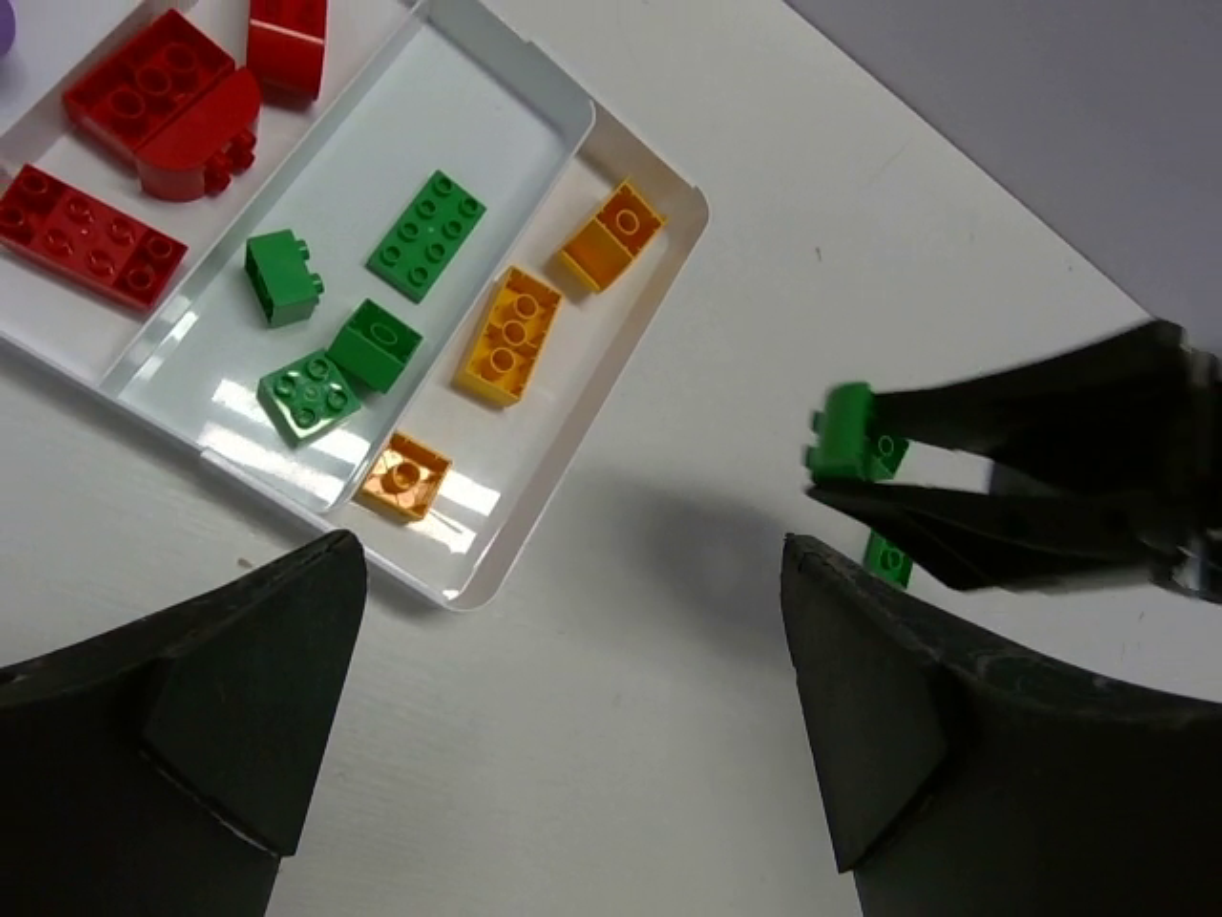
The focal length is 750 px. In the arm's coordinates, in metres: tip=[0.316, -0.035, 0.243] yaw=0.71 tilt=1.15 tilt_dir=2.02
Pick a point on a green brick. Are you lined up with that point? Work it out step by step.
Green brick: pixel (308, 396)
Going straight down, the gripper lands at: (344, 586)
Gap right in the picture ~ -0.025 m
Gap up in the picture ~ 0.081 m
Picture right, in the arm's axes = (cos(yaw), sin(yaw)) = (cos(0.71), sin(0.71)) = (0.758, 0.652)
Picture up, in the arm's axes = (-sin(yaw), cos(yaw)) = (-0.652, 0.758)
Move = gap right * picture right + gap up * picture up = -0.025 * (0.758, 0.652) + 0.081 * (-0.652, 0.758) = (-0.072, 0.045) m
New position = tip + move = (0.316, -0.035) + (-0.072, 0.045) = (0.244, 0.010) m
Length of the move = sqrt((-0.072)**2 + 0.045**2) = 0.085 m
Lined up (within 0.02 m)? 0.085 >= 0.02, so no
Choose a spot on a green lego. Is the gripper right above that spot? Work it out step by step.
Green lego: pixel (409, 258)
Going straight down, the gripper lands at: (344, 586)
Gap right in the picture ~ 0.017 m
Gap up in the picture ~ 0.159 m
Picture right, in the arm's axes = (cos(yaw), sin(yaw)) = (cos(0.71), sin(0.71)) = (0.758, 0.652)
Picture up, in the arm's axes = (-sin(yaw), cos(yaw)) = (-0.652, 0.758)
Move = gap right * picture right + gap up * picture up = 0.017 * (0.758, 0.652) + 0.159 * (-0.652, 0.758) = (-0.091, 0.132) m
New position = tip + move = (0.316, -0.035) + (-0.091, 0.132) = (0.225, 0.097) m
Length of the move = sqrt((-0.091)**2 + 0.132**2) = 0.160 m
Lined up (within 0.02 m)? 0.160 >= 0.02, so no
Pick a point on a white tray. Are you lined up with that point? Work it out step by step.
White tray: pixel (430, 85)
Going straight down, the gripper lands at: (344, 586)
Gap right in the picture ~ 0.024 m
Gap up in the picture ~ 0.263 m
Picture right, in the arm's axes = (cos(yaw), sin(yaw)) = (cos(0.71), sin(0.71)) = (0.758, 0.652)
Picture up, in the arm's axes = (-sin(yaw), cos(yaw)) = (-0.652, 0.758)
Move = gap right * picture right + gap up * picture up = 0.024 * (0.758, 0.652) + 0.263 * (-0.652, 0.758) = (-0.153, 0.215) m
New position = tip + move = (0.316, -0.035) + (-0.153, 0.215) = (0.163, 0.180) m
Length of the move = sqrt((-0.153)**2 + 0.215**2) = 0.264 m
Lined up (within 0.02 m)? 0.264 >= 0.02, so no
